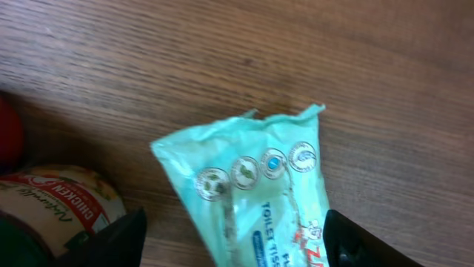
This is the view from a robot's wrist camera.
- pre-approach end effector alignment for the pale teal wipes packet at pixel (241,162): right: 0.3 cm, up: 1.5 cm
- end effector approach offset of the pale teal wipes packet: 1.9 cm
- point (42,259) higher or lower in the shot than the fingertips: lower
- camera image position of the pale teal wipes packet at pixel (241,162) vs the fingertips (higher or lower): higher
